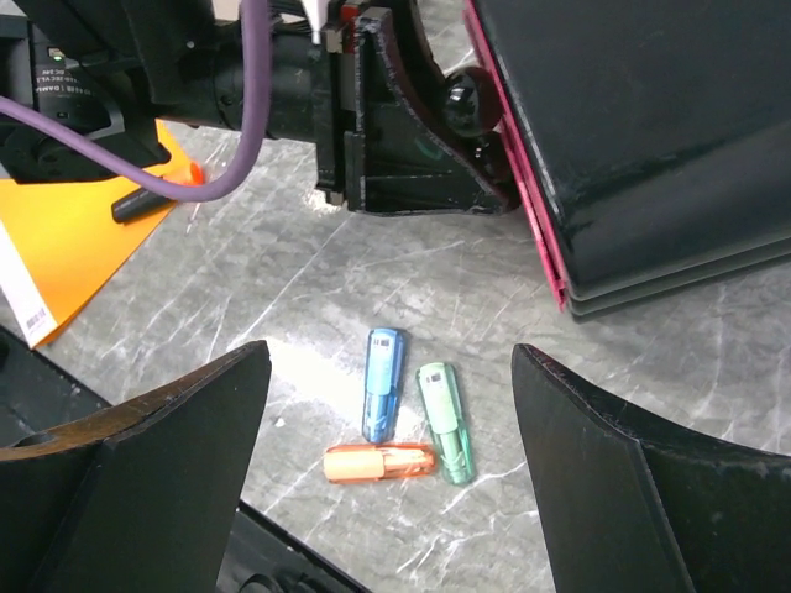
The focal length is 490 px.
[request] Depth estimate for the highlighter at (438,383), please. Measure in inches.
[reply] 13.6 inches
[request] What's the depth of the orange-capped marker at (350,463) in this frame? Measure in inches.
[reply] 14.1 inches
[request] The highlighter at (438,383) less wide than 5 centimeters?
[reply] Yep
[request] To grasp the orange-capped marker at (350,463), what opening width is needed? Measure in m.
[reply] 0.023 meters
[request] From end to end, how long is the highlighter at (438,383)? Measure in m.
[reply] 0.086 meters
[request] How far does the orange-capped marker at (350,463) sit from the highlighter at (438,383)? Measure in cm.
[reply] 9.0 centimeters
